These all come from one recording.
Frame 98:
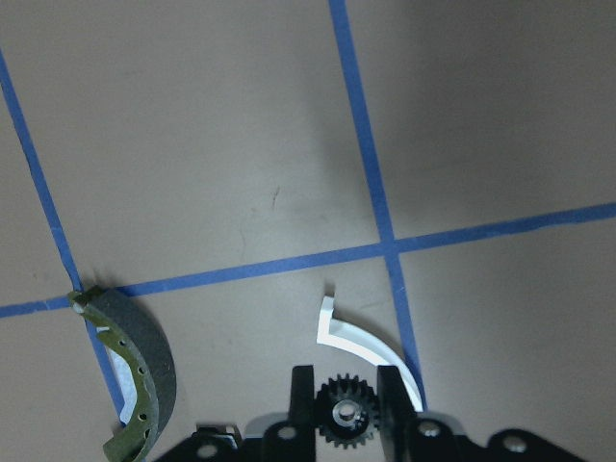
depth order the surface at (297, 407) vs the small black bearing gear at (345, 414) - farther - The small black bearing gear at (345, 414).
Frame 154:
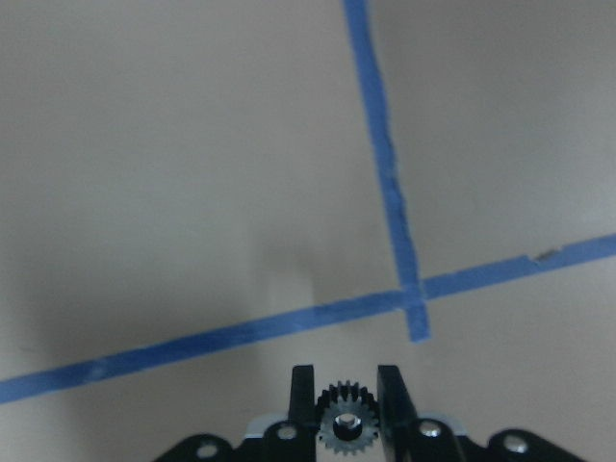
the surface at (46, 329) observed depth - 183 millimetres.
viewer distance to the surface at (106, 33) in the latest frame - 167 millimetres.
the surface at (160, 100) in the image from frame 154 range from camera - 173 millimetres.
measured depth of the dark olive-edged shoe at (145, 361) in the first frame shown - 320 millimetres.
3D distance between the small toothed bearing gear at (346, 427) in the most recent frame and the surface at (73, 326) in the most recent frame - 118 millimetres.
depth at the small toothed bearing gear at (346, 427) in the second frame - 151 millimetres.
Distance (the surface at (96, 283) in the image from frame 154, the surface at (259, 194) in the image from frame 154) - 76 millimetres.
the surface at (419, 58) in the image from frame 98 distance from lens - 277 millimetres.
